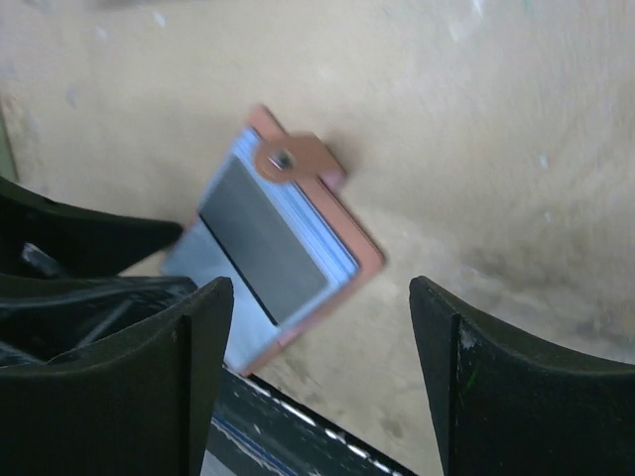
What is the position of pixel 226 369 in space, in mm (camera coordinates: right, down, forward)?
(-75, 97, 299)

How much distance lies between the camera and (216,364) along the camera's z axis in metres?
0.13

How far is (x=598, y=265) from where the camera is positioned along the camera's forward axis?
0.435 feet

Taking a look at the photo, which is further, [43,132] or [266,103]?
[43,132]

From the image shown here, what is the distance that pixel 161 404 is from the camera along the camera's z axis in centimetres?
8.4

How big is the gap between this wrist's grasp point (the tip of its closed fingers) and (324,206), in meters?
0.05

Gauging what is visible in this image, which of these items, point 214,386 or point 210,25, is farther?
point 210,25

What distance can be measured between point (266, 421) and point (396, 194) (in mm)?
206

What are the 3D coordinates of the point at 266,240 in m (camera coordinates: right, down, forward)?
(-0.032, -0.002, 0.214)

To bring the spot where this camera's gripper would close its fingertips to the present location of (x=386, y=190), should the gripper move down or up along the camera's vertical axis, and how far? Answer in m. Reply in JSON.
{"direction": "up", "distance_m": 0.039}

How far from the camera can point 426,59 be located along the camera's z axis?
0.15 meters

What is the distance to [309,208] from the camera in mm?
193

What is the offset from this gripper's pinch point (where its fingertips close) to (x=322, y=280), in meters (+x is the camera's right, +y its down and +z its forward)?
(0.001, 0.003, 0.049)

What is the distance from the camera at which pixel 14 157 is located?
0.45 meters

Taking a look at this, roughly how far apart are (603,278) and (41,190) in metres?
0.52

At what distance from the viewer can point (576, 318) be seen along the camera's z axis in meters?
0.14

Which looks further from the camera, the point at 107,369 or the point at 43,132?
the point at 43,132

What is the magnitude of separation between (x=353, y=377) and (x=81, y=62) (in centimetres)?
30.5

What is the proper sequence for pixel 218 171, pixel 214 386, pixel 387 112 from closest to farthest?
pixel 214 386
pixel 387 112
pixel 218 171

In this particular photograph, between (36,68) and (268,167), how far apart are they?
331mm

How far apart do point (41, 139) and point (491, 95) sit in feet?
1.41

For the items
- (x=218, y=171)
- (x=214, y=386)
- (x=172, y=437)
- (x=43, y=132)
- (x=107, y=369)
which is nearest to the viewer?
(x=107, y=369)

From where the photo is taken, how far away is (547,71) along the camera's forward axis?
125mm

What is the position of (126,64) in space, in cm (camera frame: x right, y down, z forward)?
(-13.4, -12.1, 26.2)

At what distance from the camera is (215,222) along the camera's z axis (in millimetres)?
237

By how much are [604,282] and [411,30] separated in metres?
0.12

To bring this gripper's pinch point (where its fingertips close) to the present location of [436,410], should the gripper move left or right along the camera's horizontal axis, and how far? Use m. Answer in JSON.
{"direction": "right", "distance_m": 0.035}
